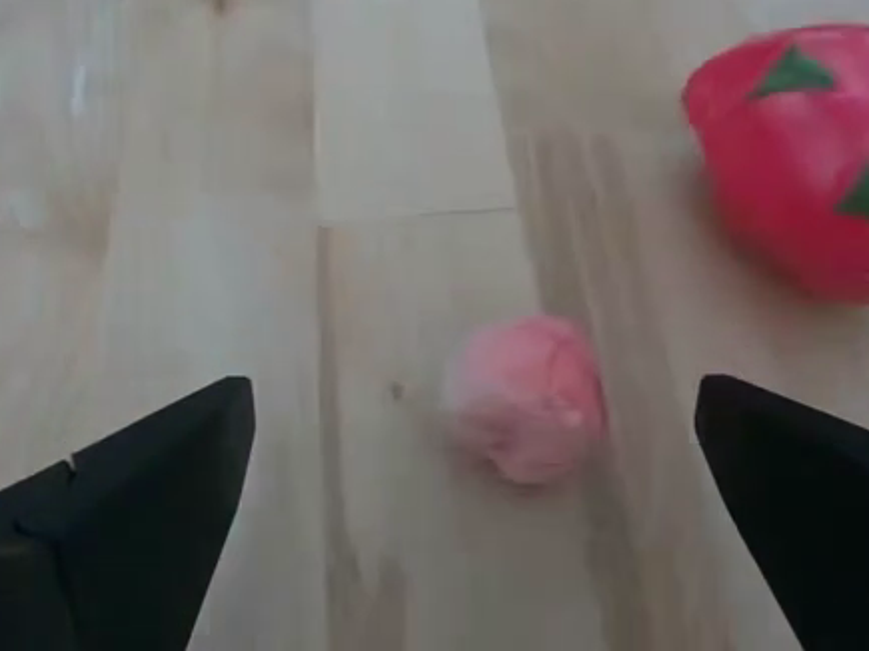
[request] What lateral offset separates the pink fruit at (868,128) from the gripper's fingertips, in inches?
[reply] 2.6 inches to the right
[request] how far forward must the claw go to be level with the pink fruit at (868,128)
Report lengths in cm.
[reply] 1.5 centimetres
